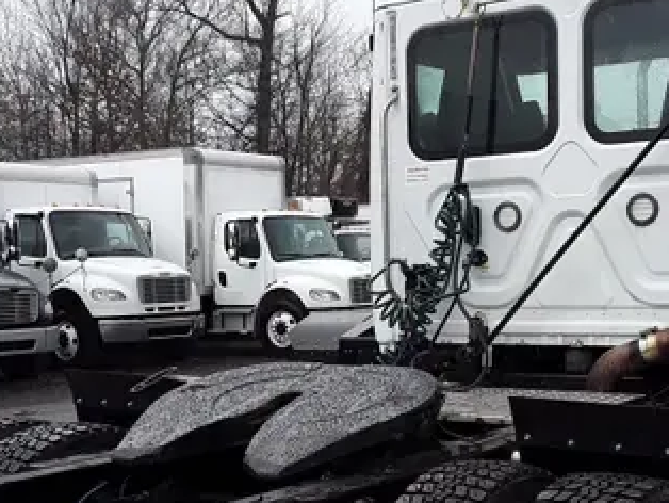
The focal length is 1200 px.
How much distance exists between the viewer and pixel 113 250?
17778 mm

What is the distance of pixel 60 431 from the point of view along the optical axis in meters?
3.95

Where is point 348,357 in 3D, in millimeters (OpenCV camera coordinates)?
(63, 476, 5384)

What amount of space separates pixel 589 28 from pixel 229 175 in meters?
14.9

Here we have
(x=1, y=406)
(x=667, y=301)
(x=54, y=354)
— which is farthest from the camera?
(x=54, y=354)

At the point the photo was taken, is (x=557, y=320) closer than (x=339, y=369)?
No

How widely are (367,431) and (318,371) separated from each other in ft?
2.21

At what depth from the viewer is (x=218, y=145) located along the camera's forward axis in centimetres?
3762

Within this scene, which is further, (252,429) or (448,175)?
(448,175)

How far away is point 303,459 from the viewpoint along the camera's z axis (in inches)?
122

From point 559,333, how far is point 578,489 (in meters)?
2.04

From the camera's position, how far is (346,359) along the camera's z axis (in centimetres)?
541

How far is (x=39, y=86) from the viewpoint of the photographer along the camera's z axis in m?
36.9

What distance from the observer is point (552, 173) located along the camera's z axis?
4.96 metres

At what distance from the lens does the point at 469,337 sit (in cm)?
506

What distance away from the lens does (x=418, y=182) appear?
17.5 ft

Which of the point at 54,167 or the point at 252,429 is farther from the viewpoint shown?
the point at 54,167

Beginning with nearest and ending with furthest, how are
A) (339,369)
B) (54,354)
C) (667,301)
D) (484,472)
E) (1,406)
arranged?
(484,472), (339,369), (667,301), (1,406), (54,354)

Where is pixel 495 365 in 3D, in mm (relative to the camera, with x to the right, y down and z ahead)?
(692, 490, 5117)

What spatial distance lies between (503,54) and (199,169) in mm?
14351

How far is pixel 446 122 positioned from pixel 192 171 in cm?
1418

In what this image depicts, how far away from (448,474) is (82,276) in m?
14.3

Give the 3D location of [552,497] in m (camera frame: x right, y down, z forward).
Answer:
(0.54, 0.61, 2.94)
